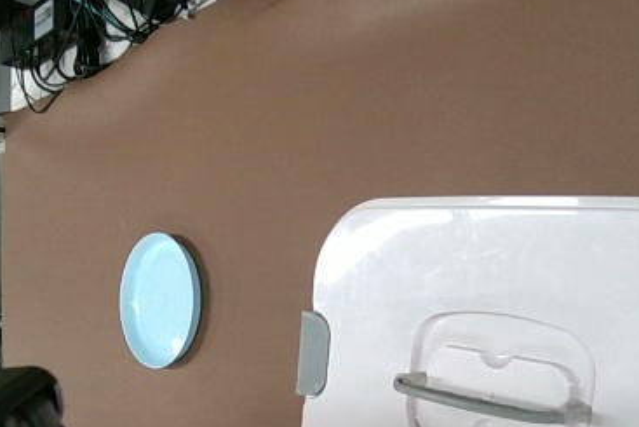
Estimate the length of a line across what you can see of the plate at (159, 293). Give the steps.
Actual size ≈ 17.9 cm
Edges: (161, 234), (161, 366)
Size in the image = 366 - 234 = 132 px
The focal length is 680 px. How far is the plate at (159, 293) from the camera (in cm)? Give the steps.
Depth = focal length * actual size / size in the image = 680 * 17.9 / 132 = 92.2 cm
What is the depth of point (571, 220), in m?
0.38
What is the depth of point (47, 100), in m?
1.19
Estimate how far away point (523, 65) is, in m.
0.56
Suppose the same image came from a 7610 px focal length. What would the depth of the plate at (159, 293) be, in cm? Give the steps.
Depth = focal length * actual size / size in the image = 7610 * 17.9 / 132 = 1032.0 cm
